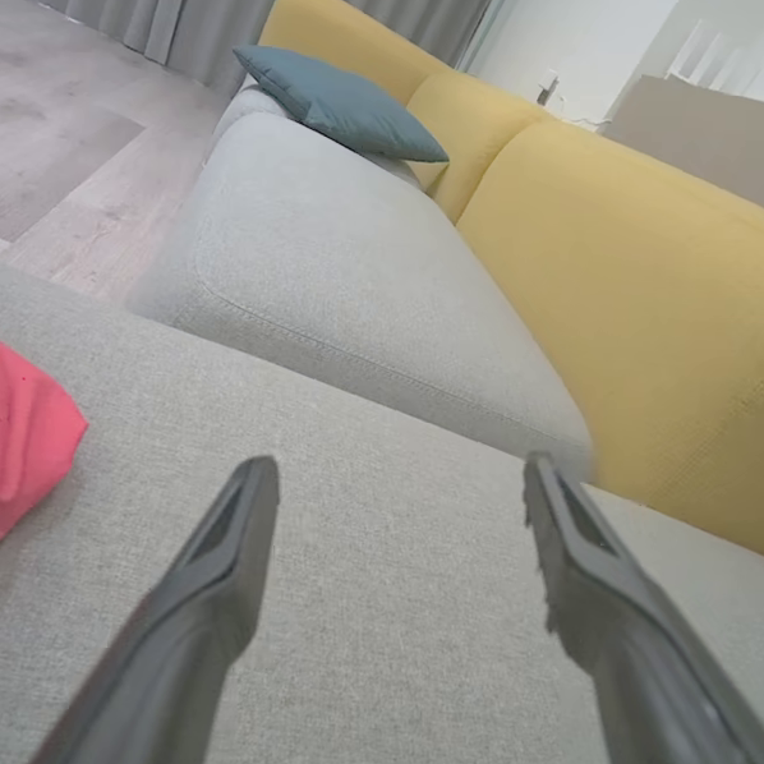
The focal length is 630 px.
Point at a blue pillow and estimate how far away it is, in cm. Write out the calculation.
Location: (336, 102)
Endpoints: (234, 49), (447, 159)
Apparent size = √((447 − 234)² + (159 − 49)²) = 240 px
Physical size ≈ 65.7 cm
Distance from the camera = focal length × physical size ÷ apparent size = 630 × 65.7 ÷ 240 = 172.5 cm
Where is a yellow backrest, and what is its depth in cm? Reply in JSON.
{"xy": [756, 362], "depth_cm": 70.2}
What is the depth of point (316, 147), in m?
1.286
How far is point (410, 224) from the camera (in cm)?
114.2
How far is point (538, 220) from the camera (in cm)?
126.8
